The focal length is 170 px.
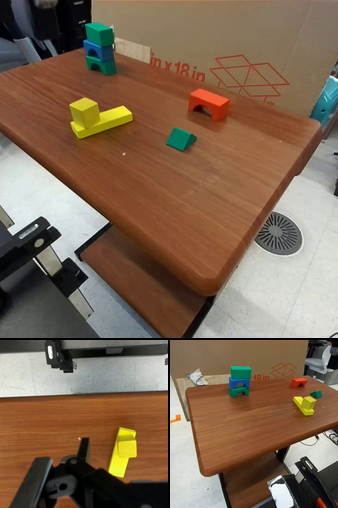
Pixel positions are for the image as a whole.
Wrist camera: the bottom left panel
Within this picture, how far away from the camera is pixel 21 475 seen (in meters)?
0.372

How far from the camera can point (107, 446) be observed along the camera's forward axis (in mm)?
327

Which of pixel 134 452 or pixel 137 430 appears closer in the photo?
pixel 134 452

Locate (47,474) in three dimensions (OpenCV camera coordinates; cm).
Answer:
(-2.1, 2.9, 10.3)

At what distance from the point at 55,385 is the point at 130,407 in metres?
0.910

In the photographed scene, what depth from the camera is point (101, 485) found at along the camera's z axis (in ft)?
0.273

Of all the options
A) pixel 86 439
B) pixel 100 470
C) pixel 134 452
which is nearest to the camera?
pixel 100 470

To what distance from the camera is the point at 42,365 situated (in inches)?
44.06

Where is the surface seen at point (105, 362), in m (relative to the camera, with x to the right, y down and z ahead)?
(0.136, -0.379, 1.055)

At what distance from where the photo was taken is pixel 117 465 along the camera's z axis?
0.316m

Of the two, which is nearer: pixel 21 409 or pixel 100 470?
pixel 100 470

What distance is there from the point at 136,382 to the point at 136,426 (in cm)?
83.1

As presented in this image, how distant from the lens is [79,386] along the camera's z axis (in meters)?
1.119

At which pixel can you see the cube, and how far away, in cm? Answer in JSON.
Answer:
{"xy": [127, 448], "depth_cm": 27.4}

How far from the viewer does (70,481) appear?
0.114m

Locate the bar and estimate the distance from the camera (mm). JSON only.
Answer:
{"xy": [118, 466], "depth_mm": 317}

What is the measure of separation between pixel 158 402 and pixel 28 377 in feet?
3.353

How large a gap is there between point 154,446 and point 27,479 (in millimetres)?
270

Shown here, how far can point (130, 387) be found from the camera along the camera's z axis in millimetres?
1070
